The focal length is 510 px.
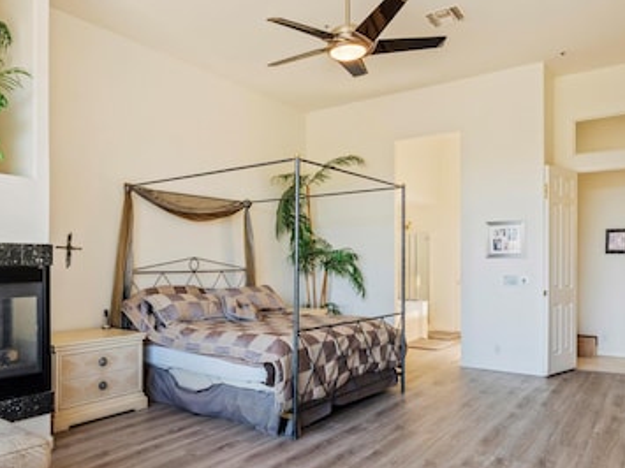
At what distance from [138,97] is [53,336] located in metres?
2.50

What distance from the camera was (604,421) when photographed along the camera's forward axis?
14.1 feet

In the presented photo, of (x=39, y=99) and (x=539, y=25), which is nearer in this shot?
(x=39, y=99)

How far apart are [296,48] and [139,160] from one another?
1.93 metres

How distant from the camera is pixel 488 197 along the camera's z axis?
629 cm

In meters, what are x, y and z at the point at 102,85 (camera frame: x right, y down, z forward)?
(-1.98, -1.39, 4.64)

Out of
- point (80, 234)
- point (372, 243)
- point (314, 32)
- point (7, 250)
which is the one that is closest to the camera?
point (7, 250)

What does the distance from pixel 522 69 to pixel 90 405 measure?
5.60m

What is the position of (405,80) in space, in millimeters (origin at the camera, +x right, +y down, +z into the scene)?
(1064, -1817, 6307)

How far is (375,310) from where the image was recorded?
6965 millimetres

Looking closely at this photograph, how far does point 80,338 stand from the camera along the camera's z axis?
12.6 feet

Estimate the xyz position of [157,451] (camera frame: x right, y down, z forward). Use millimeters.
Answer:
(-1031, 1438, 3226)

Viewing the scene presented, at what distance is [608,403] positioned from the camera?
483cm

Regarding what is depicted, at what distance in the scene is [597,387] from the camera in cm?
543

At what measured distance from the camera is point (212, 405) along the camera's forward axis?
155 inches

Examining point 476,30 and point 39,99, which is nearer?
point 39,99

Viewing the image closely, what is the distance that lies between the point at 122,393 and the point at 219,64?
11.8 feet

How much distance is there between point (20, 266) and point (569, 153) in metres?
6.03

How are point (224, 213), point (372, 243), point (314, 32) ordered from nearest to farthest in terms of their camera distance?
point (314, 32) < point (224, 213) < point (372, 243)

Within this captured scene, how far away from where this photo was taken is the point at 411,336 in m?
8.19

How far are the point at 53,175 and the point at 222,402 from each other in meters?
2.39

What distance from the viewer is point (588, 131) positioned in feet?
23.8

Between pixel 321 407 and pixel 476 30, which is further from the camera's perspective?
pixel 476 30
